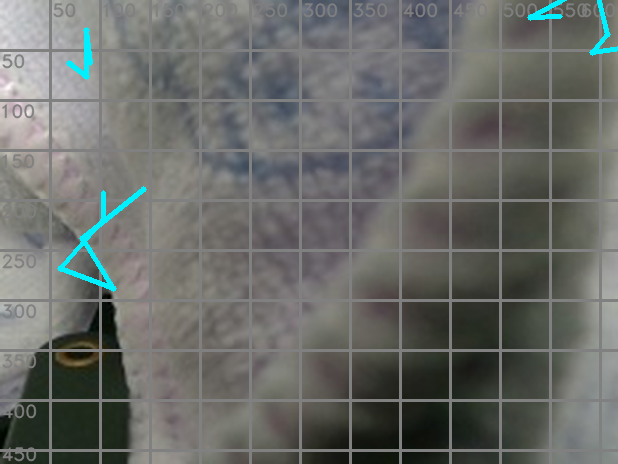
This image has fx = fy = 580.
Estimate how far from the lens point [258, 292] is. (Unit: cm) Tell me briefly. Point [258, 292] sits about 5.8cm away.
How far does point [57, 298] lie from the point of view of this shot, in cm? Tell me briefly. 9.3cm.
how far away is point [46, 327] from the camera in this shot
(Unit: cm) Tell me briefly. Looks like 9.3cm.
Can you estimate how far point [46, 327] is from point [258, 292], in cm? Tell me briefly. 5.3cm or so.
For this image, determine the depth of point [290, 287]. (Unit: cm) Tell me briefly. 5.7cm from the camera.
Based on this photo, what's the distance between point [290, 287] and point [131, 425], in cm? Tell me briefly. About 2.7cm apart.
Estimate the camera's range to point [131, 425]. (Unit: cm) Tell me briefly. The depth is 6.5cm.
